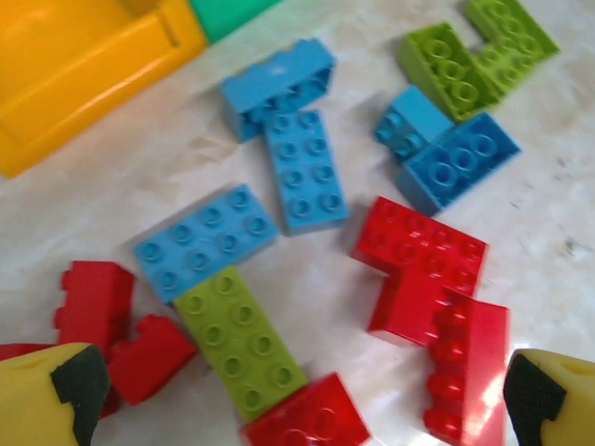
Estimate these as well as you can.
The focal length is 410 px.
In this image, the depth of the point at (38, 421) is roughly 7.3 centimetres.
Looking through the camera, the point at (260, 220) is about 20.0 centimetres away.
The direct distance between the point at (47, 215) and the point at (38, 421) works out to 16.5 centimetres.
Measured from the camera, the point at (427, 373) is 20.6 centimetres away.
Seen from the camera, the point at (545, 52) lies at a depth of 26.8 centimetres.
